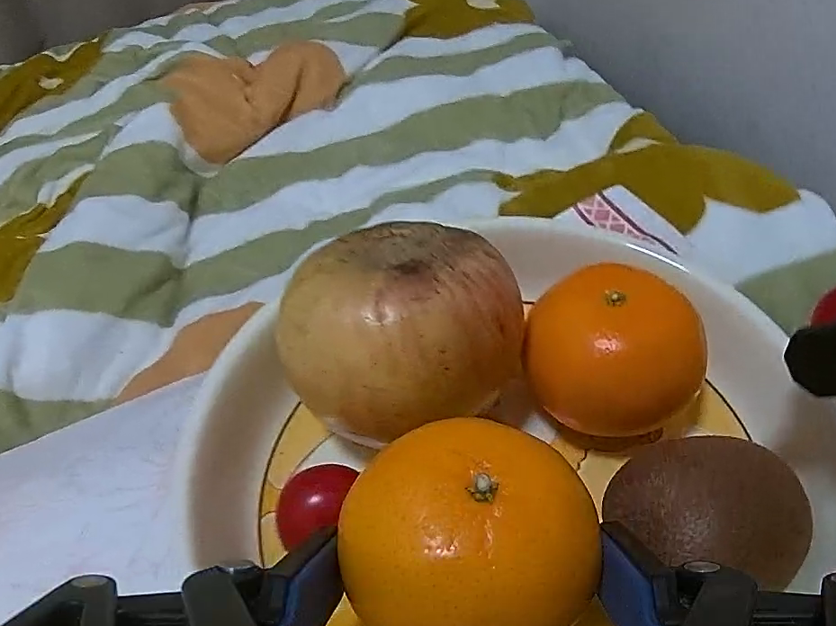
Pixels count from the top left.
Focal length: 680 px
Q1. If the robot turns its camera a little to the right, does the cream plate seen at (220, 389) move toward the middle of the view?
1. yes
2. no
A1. 2.

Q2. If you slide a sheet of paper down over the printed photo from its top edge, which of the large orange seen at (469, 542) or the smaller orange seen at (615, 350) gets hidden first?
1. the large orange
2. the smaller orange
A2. 2.

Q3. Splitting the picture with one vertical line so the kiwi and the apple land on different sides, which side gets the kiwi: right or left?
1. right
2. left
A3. 1.

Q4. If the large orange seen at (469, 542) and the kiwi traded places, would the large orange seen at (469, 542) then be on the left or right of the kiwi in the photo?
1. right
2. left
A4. 1.

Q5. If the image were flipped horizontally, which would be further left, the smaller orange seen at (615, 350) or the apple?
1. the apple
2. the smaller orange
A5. 2.

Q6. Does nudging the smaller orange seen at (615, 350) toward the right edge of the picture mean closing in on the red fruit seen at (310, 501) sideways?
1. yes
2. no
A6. 2.

